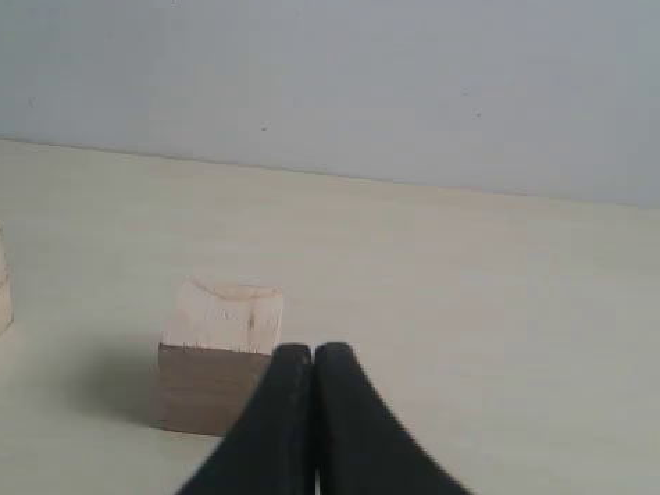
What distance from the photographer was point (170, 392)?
37.2cm

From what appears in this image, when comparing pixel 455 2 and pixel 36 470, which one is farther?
pixel 455 2

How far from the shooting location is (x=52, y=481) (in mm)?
352

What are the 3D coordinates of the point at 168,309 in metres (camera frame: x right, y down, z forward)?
(-0.114, 0.044, 0.485)

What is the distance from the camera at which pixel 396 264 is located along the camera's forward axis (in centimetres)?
57.3

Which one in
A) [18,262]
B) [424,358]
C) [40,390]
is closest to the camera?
[40,390]

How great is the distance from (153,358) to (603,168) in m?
0.49

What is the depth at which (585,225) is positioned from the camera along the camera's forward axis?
67.4cm

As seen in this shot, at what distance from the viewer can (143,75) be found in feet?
2.22

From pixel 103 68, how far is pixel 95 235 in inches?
8.22

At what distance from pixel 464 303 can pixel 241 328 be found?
0.22 m

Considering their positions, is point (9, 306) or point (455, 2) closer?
point (9, 306)

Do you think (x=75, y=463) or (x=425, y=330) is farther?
(x=425, y=330)

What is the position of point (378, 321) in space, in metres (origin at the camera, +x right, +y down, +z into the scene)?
(0.035, 0.053, 0.501)

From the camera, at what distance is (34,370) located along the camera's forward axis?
16.50 inches

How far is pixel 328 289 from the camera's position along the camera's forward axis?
529mm

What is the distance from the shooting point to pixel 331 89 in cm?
67.1

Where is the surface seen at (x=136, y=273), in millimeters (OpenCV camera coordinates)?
(-147, 20, 520)

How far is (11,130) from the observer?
71.9cm

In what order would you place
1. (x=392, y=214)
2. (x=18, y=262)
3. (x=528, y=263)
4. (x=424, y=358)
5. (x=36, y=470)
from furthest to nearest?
(x=392, y=214), (x=528, y=263), (x=18, y=262), (x=424, y=358), (x=36, y=470)

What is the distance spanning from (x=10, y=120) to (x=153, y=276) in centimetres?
32.3

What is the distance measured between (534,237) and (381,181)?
6.46 inches

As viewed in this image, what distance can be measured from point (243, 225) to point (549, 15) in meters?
0.34
